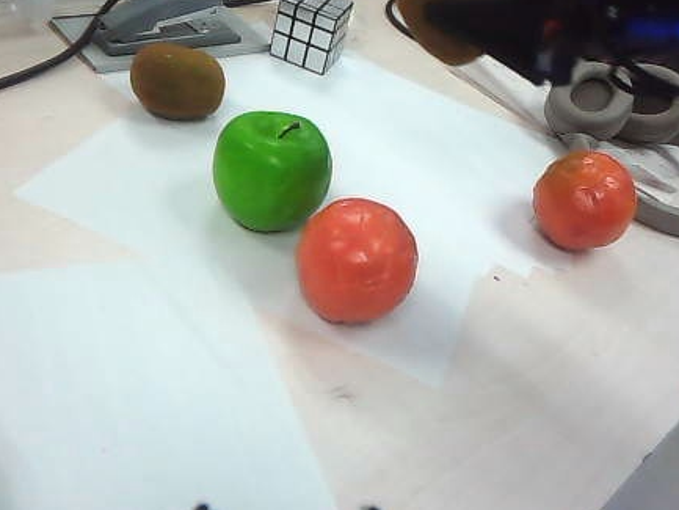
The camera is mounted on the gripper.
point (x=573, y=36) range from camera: 35.5 centimeters
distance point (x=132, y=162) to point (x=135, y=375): 19.1 centimeters
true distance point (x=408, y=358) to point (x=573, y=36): 20.8 centimeters
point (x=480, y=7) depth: 39.8 centimeters
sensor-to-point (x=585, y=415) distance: 44.4 centimeters
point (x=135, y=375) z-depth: 38.4 centimeters
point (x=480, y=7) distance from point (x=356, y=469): 26.3 centimeters
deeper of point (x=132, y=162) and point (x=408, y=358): Point (x=132, y=162)
